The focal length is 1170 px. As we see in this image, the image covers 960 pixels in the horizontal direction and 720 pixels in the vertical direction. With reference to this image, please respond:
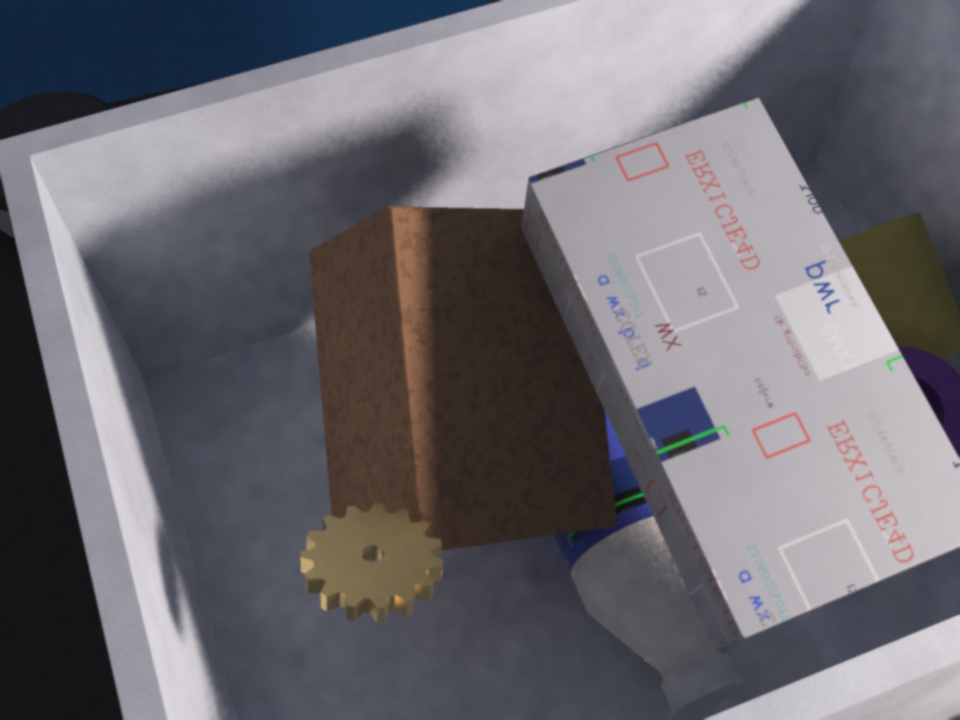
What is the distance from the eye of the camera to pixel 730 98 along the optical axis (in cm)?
56.9

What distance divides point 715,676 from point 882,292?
18.1 cm

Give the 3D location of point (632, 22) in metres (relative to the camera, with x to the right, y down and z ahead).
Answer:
(0.065, -0.144, 0.499)

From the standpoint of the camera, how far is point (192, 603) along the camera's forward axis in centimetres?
47.4

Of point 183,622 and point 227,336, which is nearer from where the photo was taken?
point 183,622

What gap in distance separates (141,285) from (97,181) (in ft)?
0.234

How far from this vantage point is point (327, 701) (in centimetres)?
49.7

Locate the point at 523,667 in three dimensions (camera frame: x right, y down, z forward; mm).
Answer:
(19, 132, 504)

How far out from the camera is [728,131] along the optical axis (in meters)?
0.419

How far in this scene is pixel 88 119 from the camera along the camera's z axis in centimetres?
44.6

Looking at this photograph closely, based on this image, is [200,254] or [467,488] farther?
[200,254]

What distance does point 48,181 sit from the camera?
1.478ft

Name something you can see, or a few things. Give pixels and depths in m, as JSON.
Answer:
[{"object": "box", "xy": [455, 380], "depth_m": 0.426}]

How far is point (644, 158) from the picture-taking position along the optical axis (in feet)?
1.358

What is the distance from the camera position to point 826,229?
406 millimetres

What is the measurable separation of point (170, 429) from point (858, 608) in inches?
12.96

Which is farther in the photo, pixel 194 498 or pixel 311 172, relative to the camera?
pixel 194 498

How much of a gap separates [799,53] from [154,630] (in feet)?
1.300
